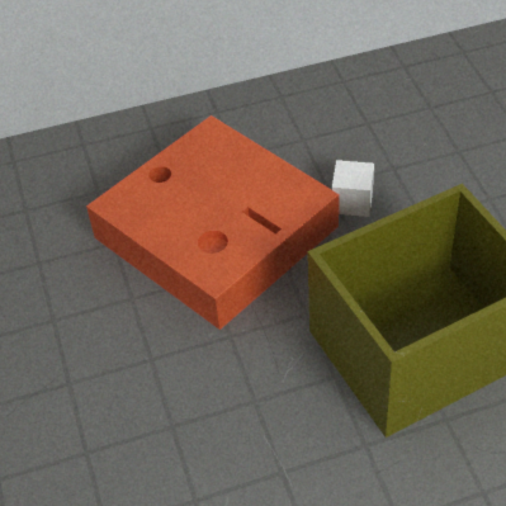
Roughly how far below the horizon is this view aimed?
49°.

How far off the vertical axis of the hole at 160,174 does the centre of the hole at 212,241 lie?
8 cm.

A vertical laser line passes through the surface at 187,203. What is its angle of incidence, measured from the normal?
0°.

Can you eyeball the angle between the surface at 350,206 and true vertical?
0°.

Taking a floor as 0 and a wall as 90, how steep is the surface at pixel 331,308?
90°.

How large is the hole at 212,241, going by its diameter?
2 cm.

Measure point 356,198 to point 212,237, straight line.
11 cm.

